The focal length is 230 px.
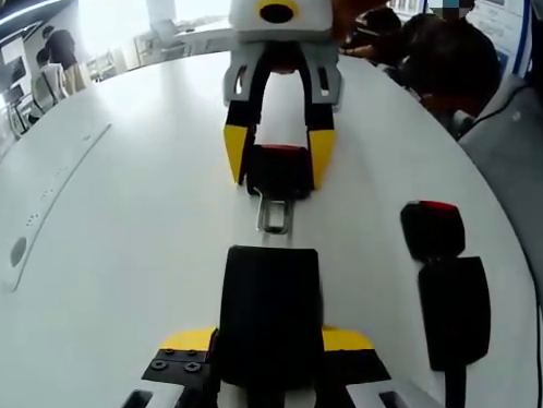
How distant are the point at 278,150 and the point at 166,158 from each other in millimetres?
131

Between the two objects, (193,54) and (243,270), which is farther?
(193,54)

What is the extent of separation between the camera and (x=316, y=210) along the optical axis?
0.615ft

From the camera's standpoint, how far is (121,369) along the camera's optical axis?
3.90 inches

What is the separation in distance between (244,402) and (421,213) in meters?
0.174

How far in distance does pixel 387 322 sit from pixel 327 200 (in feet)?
0.362

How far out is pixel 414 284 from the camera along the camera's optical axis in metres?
0.142

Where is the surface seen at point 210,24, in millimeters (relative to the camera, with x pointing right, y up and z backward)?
(-565, 1767, -1699)

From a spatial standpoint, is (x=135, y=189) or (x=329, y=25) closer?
(x=329, y=25)

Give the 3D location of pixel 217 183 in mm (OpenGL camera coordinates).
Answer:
(-49, 19, -207)

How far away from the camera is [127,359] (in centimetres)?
10.5

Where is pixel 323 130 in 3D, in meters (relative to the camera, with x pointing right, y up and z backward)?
(0.042, 0.060, -0.179)

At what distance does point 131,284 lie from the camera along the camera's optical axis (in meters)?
0.141

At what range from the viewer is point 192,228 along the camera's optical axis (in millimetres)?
175

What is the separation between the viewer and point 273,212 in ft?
0.603

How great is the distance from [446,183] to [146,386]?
30.8 cm

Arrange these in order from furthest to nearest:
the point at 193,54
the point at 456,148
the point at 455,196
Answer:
the point at 193,54, the point at 456,148, the point at 455,196

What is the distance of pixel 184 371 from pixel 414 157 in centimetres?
29.9

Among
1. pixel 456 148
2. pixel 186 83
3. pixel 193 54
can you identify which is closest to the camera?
pixel 456 148

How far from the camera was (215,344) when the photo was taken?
85 mm

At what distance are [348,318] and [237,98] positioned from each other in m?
0.185

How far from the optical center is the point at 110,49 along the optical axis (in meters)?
2.491

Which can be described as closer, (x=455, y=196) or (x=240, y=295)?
(x=240, y=295)
